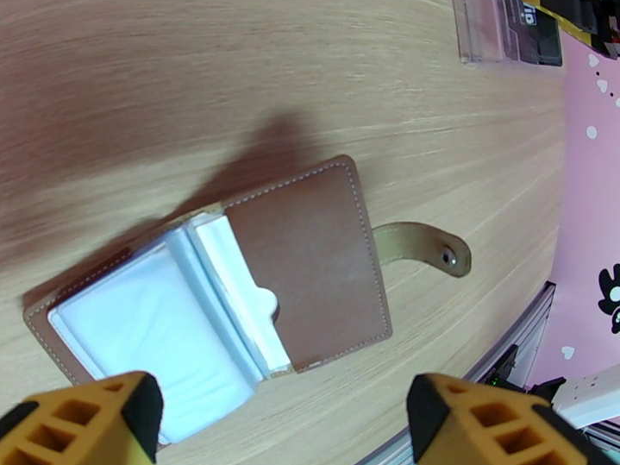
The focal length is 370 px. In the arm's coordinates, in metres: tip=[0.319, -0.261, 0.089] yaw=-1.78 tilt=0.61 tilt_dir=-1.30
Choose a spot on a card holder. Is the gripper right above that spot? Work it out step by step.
Card holder: at (178, 308)
Spot straight below the gripper: (196, 302)
Gap right in the image ≈ -0.009 m
Gap up in the image ≈ -0.001 m
Image right, in the arm's axes = (cos(yaw), sin(yaw)) = (cos(-1.78), sin(-1.78)) = (-0.208, -0.978)
Image up, in the arm's axes = (-sin(yaw), cos(yaw)) = (0.978, -0.208)
Move = gap right × image right + gap up × image up = -0.009 × (-0.208, -0.978) + (-0.001) × (0.978, -0.208) = (0.001, 0.009) m
New position = tip + move = (0.319, -0.261) + (0.001, 0.009) = (0.320, -0.252) m
Length of the move = √(0.001² + 0.009²) = 0.009 m
Lined up (within 0.02 m)? 0.009 < 0.02, so yes
